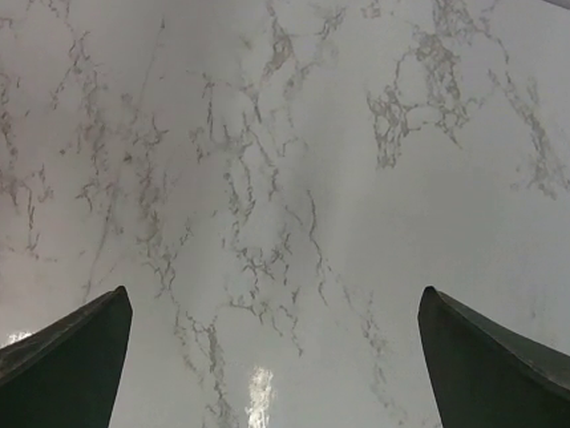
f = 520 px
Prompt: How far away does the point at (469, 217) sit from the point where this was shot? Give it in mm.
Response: Maybe 328mm.

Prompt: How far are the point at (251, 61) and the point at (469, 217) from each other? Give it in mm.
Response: ~166mm

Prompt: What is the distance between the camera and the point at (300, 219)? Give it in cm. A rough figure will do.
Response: The depth is 31cm.

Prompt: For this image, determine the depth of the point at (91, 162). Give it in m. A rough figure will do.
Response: It's about 0.30m away.

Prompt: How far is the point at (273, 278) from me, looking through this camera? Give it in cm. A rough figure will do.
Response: Estimated at 31cm.

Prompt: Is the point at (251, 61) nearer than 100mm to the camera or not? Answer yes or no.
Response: no

